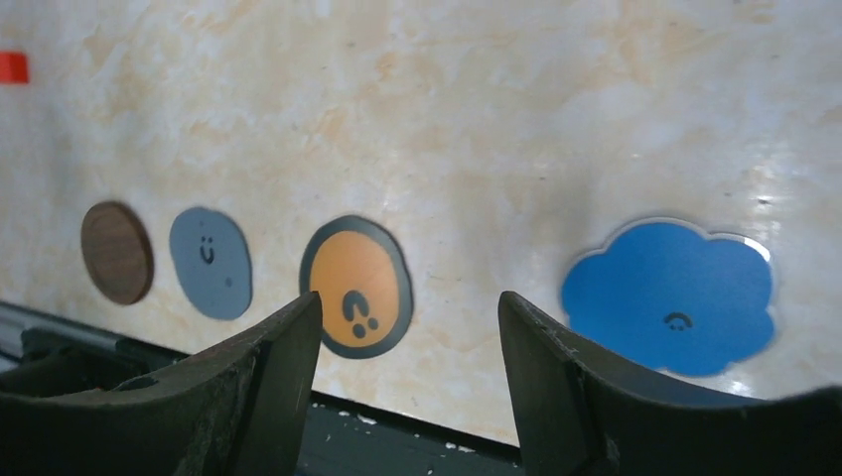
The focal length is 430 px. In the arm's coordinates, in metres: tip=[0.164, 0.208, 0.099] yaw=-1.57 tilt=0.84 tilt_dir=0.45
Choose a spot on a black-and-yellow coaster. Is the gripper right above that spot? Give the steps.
Black-and-yellow coaster: pixel (354, 270)
Spot straight below the gripper: (486, 260)
Error right in the image ~ -0.082 m
Error up in the image ~ -0.013 m
Image right, in the arm's axes = (cos(yaw), sin(yaw)) = (cos(-1.57), sin(-1.57)) = (0.001, -1.000)
Image up, in the arm's axes = (-sin(yaw), cos(yaw)) = (1.000, 0.001)
Move = error right * image right + error up * image up = -0.082 * (0.001, -1.000) + (-0.013) * (1.000, 0.001) = (-0.013, 0.082) m
New position = tip + move = (0.164, 0.208) + (-0.013, 0.082) = (0.151, 0.290) m
Length of the move = sqrt((-0.013)**2 + 0.082**2) = 0.083 m
Lined up (within 0.02 m)? 0.083 >= 0.02, so no
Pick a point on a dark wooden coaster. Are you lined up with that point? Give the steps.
Dark wooden coaster: pixel (115, 240)
Spot straight below the gripper: (486, 260)
Error right in the image ~ -0.318 m
Error up in the image ~ -0.009 m (as if seen from straight overhead; perspective puts the point's pixel above the landing spot)
Image right, in the arm's axes = (cos(yaw), sin(yaw)) = (cos(-1.57), sin(-1.57)) = (0.001, -1.000)
Image up, in the arm's axes = (-sin(yaw), cos(yaw)) = (1.000, 0.001)
Move = error right * image right + error up * image up = -0.318 * (0.001, -1.000) + (-0.009) * (1.000, 0.001) = (-0.009, 0.318) m
New position = tip + move = (0.164, 0.208) + (-0.009, 0.318) = (0.155, 0.526) m
Length of the move = sqrt((-0.009)**2 + 0.318**2) = 0.318 m
Lined up (within 0.02 m)? 0.318 >= 0.02, so no
